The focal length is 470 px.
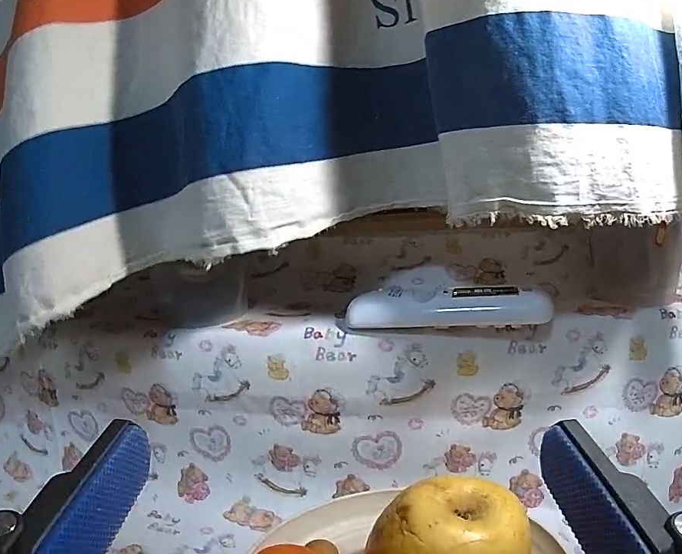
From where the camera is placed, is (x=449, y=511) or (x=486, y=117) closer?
(x=449, y=511)

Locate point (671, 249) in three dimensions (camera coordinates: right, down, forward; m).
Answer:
(0.244, -0.022, 0.285)

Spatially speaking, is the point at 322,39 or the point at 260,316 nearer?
the point at 322,39

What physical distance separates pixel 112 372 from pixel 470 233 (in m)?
0.344

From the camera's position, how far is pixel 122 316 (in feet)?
1.323

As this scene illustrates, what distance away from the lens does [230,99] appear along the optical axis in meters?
0.254

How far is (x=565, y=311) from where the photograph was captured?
1.025 ft

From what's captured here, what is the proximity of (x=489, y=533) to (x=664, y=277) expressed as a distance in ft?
0.768

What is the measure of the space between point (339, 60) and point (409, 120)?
0.231 ft

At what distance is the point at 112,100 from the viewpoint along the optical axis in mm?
285

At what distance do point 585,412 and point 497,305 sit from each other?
114 mm

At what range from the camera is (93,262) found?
0.898 ft

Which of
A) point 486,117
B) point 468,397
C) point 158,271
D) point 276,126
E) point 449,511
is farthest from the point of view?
point 158,271

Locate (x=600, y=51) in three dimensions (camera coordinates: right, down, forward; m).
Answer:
(0.142, -0.125, 0.209)

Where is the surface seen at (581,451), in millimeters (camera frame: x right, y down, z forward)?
(52, 38, 88)

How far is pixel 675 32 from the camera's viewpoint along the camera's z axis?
7.90 inches

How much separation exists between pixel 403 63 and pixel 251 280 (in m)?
0.238

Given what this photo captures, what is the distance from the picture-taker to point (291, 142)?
10.85 inches

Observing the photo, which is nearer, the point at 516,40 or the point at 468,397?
the point at 516,40

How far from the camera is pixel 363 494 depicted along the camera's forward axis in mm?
308

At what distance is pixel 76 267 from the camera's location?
0.851ft

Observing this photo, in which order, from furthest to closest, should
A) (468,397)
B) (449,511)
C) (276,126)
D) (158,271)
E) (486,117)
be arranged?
(158,271)
(468,397)
(276,126)
(486,117)
(449,511)

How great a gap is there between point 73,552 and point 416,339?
26.7 cm
